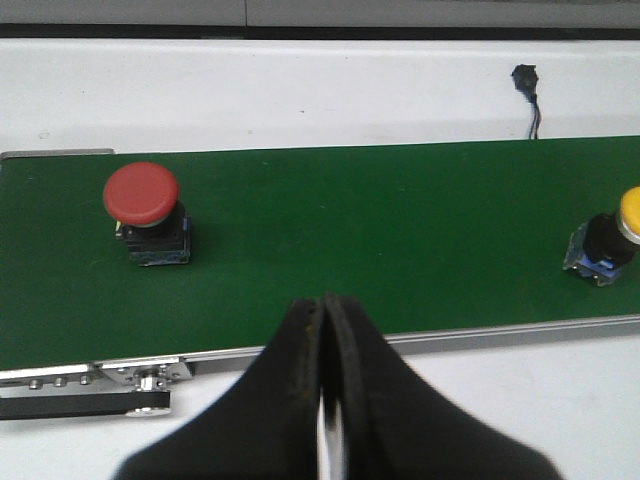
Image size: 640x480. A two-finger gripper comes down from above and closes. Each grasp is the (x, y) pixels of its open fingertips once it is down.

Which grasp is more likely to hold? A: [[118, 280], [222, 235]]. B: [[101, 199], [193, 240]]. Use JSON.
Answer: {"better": "B", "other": "slips"}

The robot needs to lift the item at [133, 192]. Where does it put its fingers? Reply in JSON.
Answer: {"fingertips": [[99, 235], [200, 194]]}

